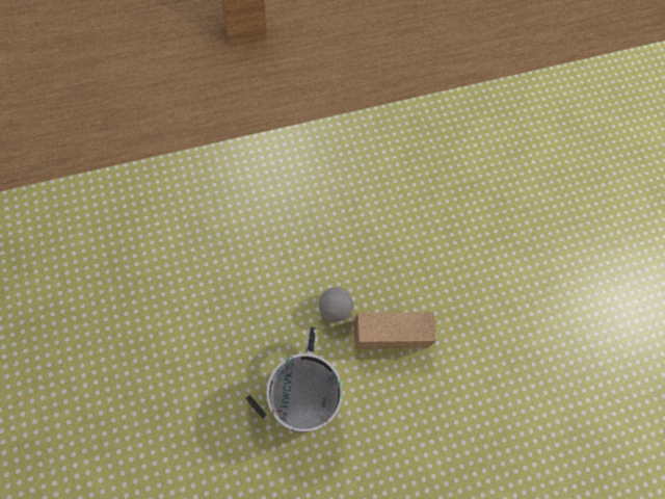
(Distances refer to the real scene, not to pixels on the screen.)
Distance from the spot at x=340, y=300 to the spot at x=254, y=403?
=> 155 mm
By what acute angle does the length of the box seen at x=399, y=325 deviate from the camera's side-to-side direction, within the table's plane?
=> 1°
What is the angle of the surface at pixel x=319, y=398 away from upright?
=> 90°
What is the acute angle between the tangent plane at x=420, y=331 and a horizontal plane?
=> 0°
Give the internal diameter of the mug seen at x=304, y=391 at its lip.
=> 77 mm
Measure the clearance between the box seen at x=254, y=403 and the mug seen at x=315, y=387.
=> 6 mm
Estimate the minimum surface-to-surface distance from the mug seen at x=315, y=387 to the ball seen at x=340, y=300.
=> 25 mm
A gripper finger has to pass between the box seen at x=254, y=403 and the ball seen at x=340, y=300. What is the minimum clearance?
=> 128 mm
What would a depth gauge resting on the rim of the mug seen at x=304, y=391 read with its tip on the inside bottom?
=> 69 mm
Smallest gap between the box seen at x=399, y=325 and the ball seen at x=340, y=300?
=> 7 mm
